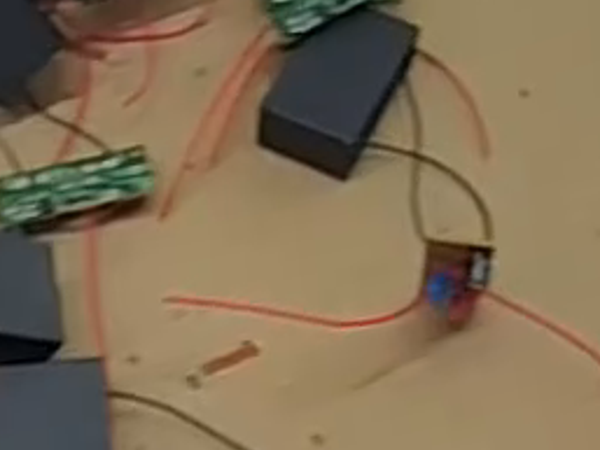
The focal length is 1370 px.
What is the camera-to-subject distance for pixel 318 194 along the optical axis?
1.239 feet

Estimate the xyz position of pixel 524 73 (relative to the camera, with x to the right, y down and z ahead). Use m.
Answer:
(0.065, -0.044, 0.406)

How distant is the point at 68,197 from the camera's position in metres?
0.356

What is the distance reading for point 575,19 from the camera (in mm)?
412

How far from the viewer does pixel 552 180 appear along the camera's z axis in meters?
0.382

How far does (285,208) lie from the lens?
0.375 meters

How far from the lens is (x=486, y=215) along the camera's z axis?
37.6cm

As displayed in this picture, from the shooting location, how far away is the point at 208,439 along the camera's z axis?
0.330 metres

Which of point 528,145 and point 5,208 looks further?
point 528,145

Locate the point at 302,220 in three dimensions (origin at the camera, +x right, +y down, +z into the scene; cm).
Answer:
(0.1, -0.1, 37.5)

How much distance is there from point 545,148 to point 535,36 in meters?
0.041

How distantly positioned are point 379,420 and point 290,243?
6.0 cm

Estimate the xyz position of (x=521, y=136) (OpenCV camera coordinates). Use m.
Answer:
(0.062, -0.025, 0.392)

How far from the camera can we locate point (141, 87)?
0.387 meters

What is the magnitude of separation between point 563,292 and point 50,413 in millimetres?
141

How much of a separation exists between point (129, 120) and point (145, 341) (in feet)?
0.226

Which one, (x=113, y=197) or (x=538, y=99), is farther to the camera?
(x=538, y=99)

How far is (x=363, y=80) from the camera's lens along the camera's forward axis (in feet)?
1.237

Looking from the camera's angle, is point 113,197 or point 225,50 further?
point 225,50

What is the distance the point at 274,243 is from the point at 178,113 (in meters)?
0.046

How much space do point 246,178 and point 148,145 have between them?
2.8 centimetres
